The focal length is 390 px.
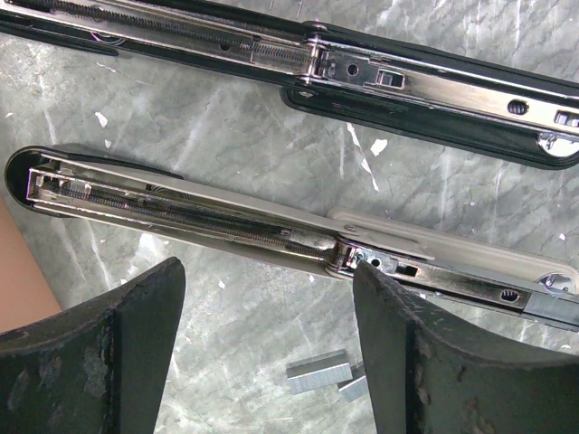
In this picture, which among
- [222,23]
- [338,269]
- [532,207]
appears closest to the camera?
[222,23]

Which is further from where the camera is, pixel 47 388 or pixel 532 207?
pixel 532 207

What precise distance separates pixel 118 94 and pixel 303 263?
0.112 m

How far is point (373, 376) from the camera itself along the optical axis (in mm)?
116

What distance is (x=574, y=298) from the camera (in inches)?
7.45

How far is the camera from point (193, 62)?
15.6 centimetres

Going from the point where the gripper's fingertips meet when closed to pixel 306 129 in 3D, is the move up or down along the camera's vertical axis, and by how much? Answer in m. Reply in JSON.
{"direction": "up", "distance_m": 0.059}

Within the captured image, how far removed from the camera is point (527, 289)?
0.613 feet

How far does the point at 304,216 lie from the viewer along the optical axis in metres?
0.179

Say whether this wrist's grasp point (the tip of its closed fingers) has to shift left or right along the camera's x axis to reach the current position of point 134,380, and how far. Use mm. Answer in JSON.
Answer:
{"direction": "left", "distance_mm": 31}

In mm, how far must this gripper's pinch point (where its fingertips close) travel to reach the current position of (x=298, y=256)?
31

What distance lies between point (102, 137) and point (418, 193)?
154mm

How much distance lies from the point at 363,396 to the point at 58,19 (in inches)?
9.55

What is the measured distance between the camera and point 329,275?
17.8cm

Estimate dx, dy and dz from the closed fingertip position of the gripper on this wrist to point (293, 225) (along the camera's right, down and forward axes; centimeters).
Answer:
(1.0, -1.5, 2.6)

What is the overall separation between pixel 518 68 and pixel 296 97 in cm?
10.8

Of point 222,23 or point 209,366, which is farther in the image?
point 209,366

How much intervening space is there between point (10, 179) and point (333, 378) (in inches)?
7.47

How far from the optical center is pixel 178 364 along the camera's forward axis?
0.216m

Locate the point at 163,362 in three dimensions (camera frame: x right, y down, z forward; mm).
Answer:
(-40, 46, 122)

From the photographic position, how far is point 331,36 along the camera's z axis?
0.488 ft

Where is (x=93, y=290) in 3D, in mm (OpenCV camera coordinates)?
(-101, 38, 198)

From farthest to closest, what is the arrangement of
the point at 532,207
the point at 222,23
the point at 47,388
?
the point at 532,207 → the point at 222,23 → the point at 47,388

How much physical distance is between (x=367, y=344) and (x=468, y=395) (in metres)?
0.066

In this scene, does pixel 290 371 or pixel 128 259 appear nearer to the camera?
pixel 128 259

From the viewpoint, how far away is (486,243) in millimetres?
209

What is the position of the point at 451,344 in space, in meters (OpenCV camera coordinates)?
(0.030, 0.023, 0.071)
